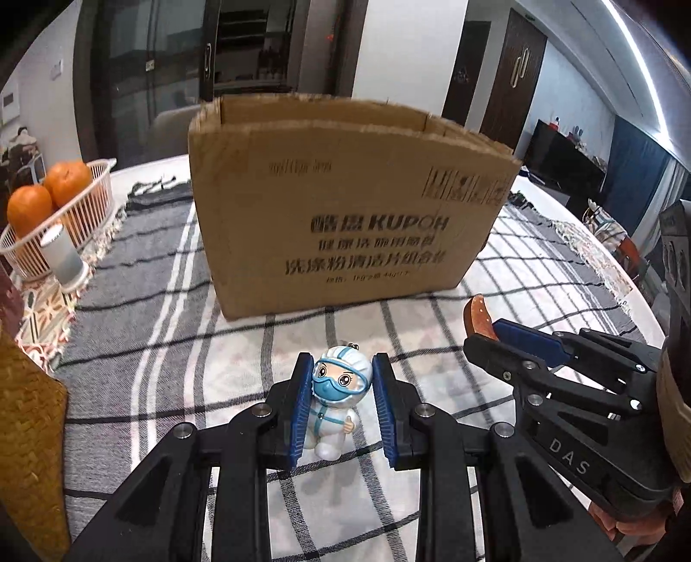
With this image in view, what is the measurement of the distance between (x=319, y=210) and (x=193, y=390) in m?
0.149

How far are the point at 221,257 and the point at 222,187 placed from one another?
0.048 meters

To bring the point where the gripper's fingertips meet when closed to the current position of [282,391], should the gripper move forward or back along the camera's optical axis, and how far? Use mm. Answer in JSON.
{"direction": "back", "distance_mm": 40}

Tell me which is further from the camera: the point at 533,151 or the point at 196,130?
the point at 533,151

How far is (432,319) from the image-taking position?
0.233 m

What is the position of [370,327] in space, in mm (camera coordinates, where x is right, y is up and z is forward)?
(23, -27, 219)

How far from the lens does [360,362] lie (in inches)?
4.12

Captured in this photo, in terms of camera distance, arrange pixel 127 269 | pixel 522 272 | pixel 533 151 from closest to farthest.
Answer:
pixel 127 269 < pixel 522 272 < pixel 533 151

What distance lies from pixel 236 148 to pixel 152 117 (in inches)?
60.90

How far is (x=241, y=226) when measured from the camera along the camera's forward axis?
142mm

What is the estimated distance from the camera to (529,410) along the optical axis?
0.248ft

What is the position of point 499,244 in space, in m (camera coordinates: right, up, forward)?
(0.240, 0.076, 0.351)

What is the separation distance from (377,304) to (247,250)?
0.126 meters

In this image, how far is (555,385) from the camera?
0.268ft

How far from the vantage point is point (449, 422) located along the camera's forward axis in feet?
0.233

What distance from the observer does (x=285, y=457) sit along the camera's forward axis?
0.210ft

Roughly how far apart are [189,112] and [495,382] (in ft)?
2.393

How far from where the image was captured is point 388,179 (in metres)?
0.145

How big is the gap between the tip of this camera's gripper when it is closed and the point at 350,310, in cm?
10.0

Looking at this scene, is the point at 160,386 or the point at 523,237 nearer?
the point at 160,386

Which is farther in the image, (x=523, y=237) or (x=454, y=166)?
(x=523, y=237)

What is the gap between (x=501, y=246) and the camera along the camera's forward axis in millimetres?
348

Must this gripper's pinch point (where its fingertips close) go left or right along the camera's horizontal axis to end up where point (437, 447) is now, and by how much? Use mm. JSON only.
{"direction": "right", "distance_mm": 27}

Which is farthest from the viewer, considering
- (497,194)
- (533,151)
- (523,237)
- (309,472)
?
(533,151)

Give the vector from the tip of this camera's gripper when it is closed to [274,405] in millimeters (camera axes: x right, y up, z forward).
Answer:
(-23, -3, -48)

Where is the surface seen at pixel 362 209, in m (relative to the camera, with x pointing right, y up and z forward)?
(0.013, 0.052, 0.157)

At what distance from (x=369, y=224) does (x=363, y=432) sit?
13.6 cm
